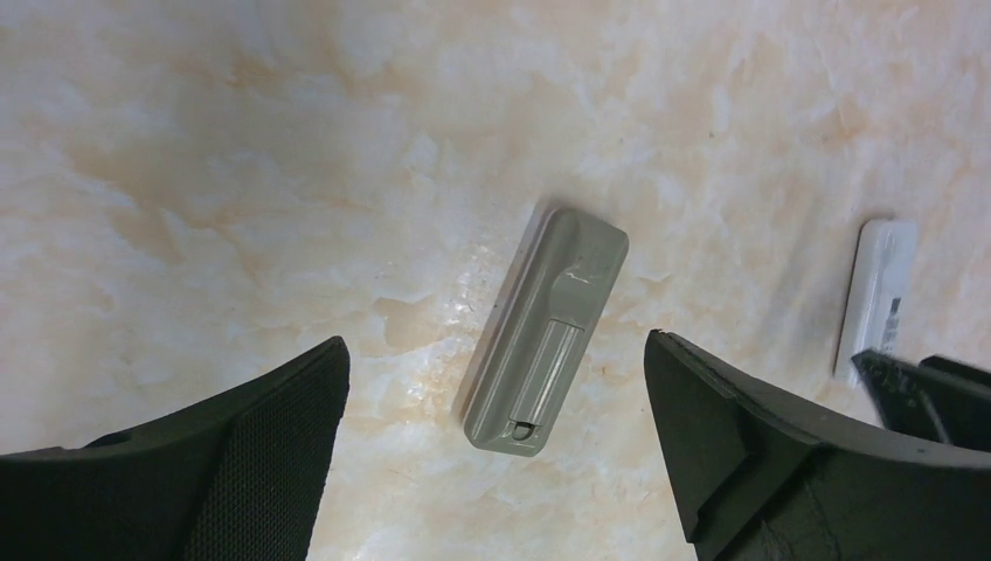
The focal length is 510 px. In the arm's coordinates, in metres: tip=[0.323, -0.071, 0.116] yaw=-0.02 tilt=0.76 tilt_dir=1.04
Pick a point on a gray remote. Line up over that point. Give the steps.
Gray remote: at (543, 333)
Going straight down, the gripper lands at: (412, 278)
Error right in the image ≈ 0.059 m
Error up in the image ≈ -0.029 m
Image right, in the arm's axes = (cos(yaw), sin(yaw)) = (cos(-0.02), sin(-0.02)) = (1.000, -0.020)
Image up, in the arm's axes = (-sin(yaw), cos(yaw)) = (0.020, 1.000)
Move = error right × image right + error up × image up = 0.059 × (1.000, -0.020) + (-0.029) × (0.020, 1.000) = (0.058, -0.030) m
Target = tip + move = (0.323, -0.071) + (0.058, -0.030) = (0.381, -0.101) m
Distance to move = √(0.058² + (-0.030)²) = 0.065 m
Lined up to begin with (within 0.02 m)? 0.065 ≥ 0.02, so no
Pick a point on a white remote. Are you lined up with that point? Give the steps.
White remote: at (877, 286)
Going straight down, the gripper lands at: (412, 278)
Error right in the image ≈ 0.339 m
Error up in the image ≈ -0.032 m
Image right, in the arm's axes = (cos(yaw), sin(yaw)) = (cos(-0.02), sin(-0.02)) = (1.000, -0.020)
Image up, in the arm's axes = (-sin(yaw), cos(yaw)) = (0.020, 1.000)
Move = error right × image right + error up × image up = 0.339 × (1.000, -0.020) + (-0.032) × (0.020, 1.000) = (0.338, -0.039) m
Target = tip + move = (0.323, -0.071) + (0.338, -0.039) = (0.661, -0.110) m
Distance to move = √(0.338² + (-0.039)²) = 0.340 m
Lined up (within 0.02 m)? 0.340 ≥ 0.02, so no
